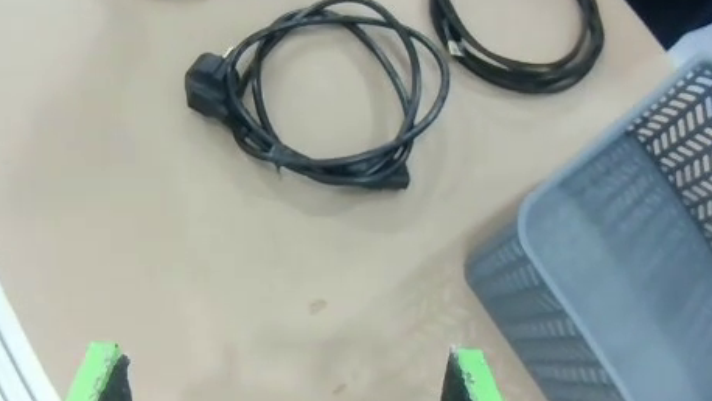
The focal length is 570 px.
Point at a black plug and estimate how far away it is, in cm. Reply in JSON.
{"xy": [207, 73], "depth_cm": 38.0}
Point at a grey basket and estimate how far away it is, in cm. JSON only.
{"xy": [656, 280], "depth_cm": 40.4}
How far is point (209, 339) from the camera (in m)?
0.369
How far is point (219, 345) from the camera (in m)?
0.369
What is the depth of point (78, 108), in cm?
40.3
